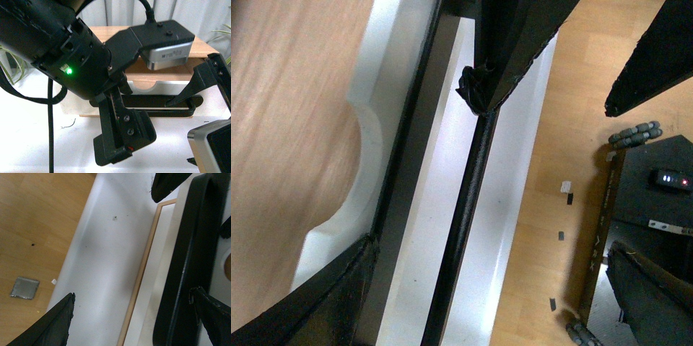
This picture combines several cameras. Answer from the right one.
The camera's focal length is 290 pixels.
In the direction the gripper is pointing, how far off is the bar handle at x=460, y=217 (m)? Answer: 0.015
How far is the bar handle at x=460, y=217 laterally from where the fingertips are (m)? Positive means right. Answer: -0.010
